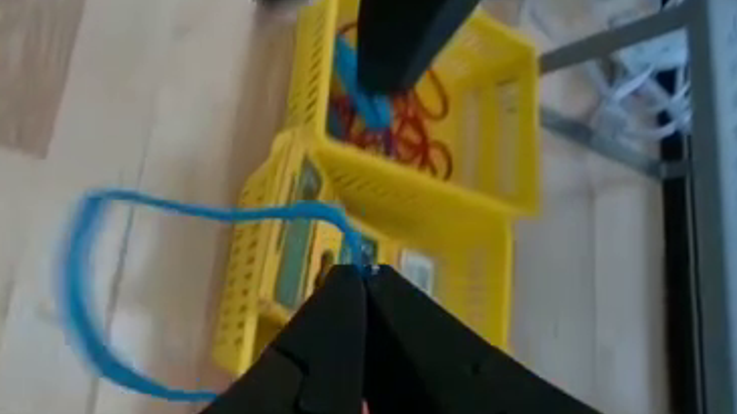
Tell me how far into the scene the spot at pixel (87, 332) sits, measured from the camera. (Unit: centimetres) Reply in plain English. The camera sees the spot at pixel (87, 332) at a depth of 27.1 centimetres.
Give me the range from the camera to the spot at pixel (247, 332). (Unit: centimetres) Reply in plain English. The camera's distance to the spot at pixel (247, 332) comes out to 26.1 centimetres.
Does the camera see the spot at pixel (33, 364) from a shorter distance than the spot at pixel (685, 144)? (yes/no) yes
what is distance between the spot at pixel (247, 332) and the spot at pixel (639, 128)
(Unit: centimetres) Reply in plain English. The real-world distance between the spot at pixel (247, 332) and the spot at pixel (639, 128) is approximately 42.1 centimetres.
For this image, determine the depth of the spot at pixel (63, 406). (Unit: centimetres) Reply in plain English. The z-distance from the camera to the spot at pixel (63, 406) is 26.1 centimetres.
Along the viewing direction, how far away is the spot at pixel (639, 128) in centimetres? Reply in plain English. Seen from the camera, the spot at pixel (639, 128) lies at a depth of 56.3 centimetres.
